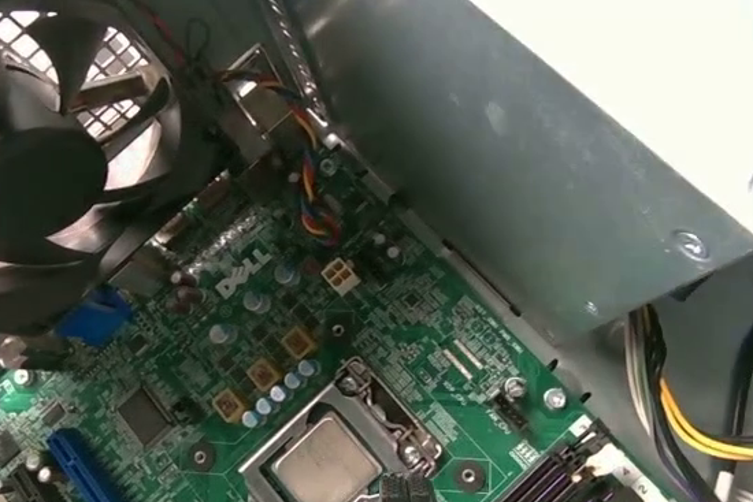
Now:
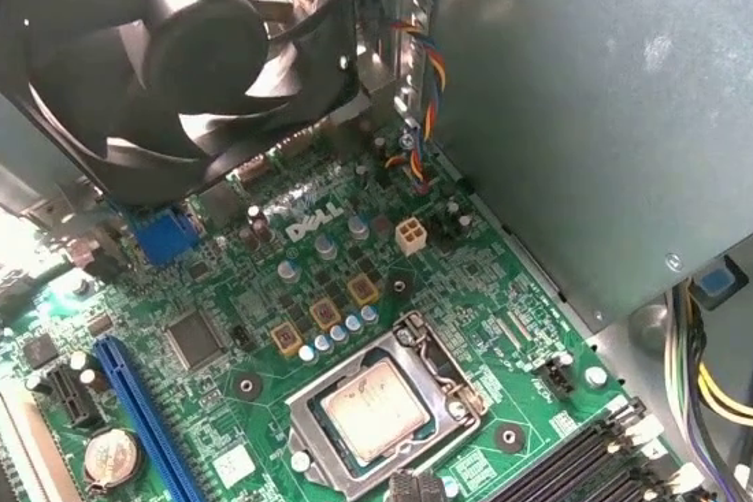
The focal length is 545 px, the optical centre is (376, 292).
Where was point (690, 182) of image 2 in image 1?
[576, 242]
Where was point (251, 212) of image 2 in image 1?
[173, 279]
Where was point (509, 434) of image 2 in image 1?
[469, 472]
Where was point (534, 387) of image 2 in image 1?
[490, 419]
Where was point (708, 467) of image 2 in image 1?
[683, 484]
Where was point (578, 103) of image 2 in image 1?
[454, 148]
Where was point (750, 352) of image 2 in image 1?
[731, 341]
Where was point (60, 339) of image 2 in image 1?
[20, 434]
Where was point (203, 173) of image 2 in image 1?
[96, 269]
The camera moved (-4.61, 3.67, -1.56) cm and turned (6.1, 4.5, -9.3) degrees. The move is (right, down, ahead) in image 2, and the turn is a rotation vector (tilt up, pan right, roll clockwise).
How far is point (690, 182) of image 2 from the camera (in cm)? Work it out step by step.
Same point in image 1: (576, 242)
Lens distortion: small
Corrected for the turn = (576, 242) rotated by (-6.1, -4.5, 9.3) degrees = (529, 329)
Parallax in x = 529 - 690 = -161 px
Pixels from centre = 529 - 376 = 153 px
Depth = (focal length · move right - pixels from centre · move ahead) / parallax = (545 · (-4.61) - 153 · (-1.56)) / (-161) = (-2512.45 - (-238.68)) / (-161) = -2273.77 / (-161) = 14.1 cm
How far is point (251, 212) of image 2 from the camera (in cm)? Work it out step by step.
Same point in image 1: (173, 279)
Lens distortion: small
Corrected for the turn = (173, 279) rotated by (-6.1, -4.5, 9.3) degrees = (123, 300)
Parallax in x = 123 - 251 = -128 px
Pixels from centre = 123 - 376 = -253 px
Depth = (focal length · move right - pixels from centre · move ahead) / parallax = (545 · (-4.61) - (-253) · (-1.56)) / (-128) = (-2512.45 - 394.68) / (-128) = -2907.13 / (-128) = 22.7 cm
